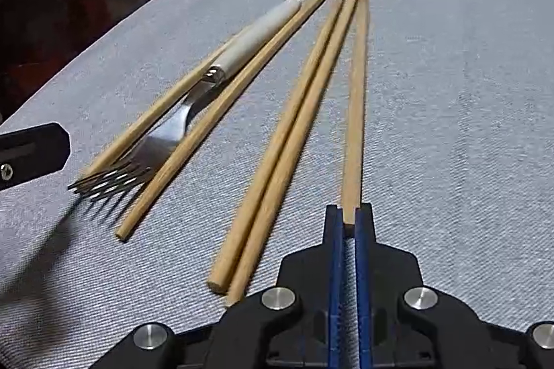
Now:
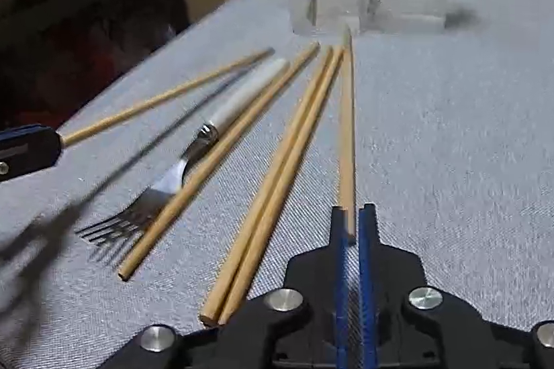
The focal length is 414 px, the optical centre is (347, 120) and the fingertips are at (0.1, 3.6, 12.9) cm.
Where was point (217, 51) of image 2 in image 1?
out of view
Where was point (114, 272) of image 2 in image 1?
[110, 232]
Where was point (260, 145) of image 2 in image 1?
[272, 88]
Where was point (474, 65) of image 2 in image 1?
[494, 15]
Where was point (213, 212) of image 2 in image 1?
[220, 162]
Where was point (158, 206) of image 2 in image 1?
[159, 156]
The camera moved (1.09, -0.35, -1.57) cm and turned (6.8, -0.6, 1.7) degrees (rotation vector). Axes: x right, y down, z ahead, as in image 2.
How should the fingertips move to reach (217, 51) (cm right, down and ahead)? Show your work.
Match in image 1: out of view, so can't triangulate
Depth by eye ≈ 35.0 cm
Right of the camera ≈ -11.6 cm
Down from the camera ≈ -6.1 cm
From the fingertips = (right, down, depth) − fingertips = (-11.6, -6.1, 35.0) − (0.1, 3.6, 12.9) = (-11.7, -9.7, 22.1) cm
Is that point where the fingertips would close? no
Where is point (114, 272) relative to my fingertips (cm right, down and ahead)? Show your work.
Match in image 1: (110, 232)
Lens distortion: too large to triangulate
Depth by eye ≈ 14.4 cm
Right of the camera ≈ -9.7 cm
Down from the camera ≈ 6.4 cm
From the fingertips = (right, down, depth) − fingertips = (-9.7, 6.4, 14.4) − (0.1, 3.6, 12.9) = (-9.8, 2.8, 1.5) cm
Is that point where the fingertips would close? no
